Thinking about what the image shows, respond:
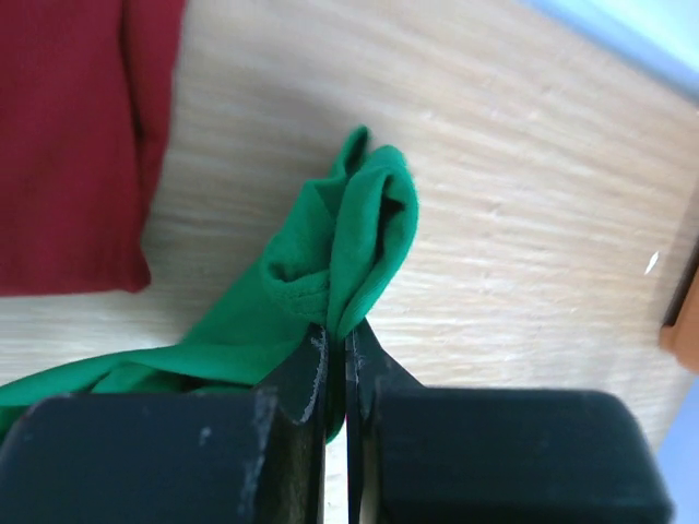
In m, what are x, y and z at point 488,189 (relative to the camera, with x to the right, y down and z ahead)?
(0.126, -0.068, 0.389)

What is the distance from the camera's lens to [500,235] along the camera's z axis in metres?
0.416

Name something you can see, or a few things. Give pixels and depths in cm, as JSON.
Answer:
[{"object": "green t-shirt", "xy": [352, 246], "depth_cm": 12.8}, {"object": "dark red t-shirt", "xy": [76, 131], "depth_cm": 21.5}]

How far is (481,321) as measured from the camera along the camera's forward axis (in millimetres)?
445

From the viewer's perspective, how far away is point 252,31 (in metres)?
0.260

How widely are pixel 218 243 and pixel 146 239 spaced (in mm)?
45

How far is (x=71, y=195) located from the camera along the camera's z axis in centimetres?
22.3

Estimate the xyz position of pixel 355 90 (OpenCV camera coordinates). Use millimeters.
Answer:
(4, -123, 302)

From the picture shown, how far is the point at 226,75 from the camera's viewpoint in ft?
0.859

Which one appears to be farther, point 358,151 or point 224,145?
point 358,151

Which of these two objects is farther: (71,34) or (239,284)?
(239,284)

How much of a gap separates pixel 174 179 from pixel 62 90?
75 millimetres

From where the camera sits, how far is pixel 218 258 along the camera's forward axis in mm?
297

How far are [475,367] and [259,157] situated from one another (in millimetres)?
323

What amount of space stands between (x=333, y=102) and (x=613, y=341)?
520 mm

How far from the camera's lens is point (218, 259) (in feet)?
0.975

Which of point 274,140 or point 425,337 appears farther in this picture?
point 425,337

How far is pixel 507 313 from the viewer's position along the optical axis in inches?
18.13
